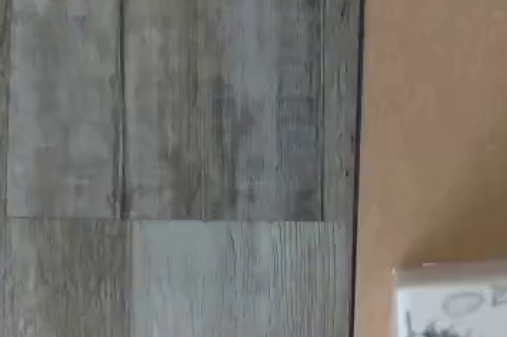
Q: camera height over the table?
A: 29.7 centimeters
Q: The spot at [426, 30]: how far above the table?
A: 0.0 centimeters
